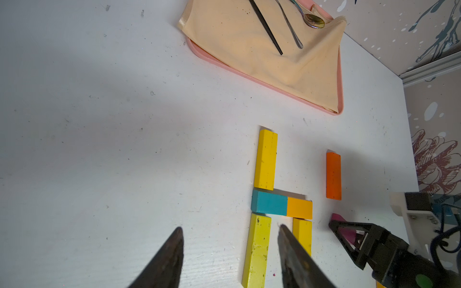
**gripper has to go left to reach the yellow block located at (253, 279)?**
No.

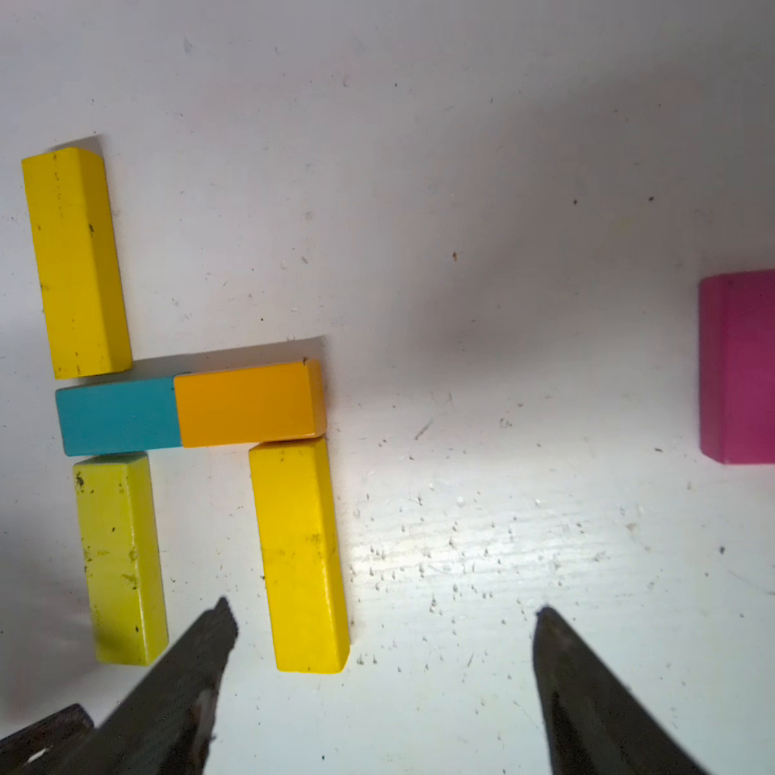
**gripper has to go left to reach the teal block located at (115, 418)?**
Yes.

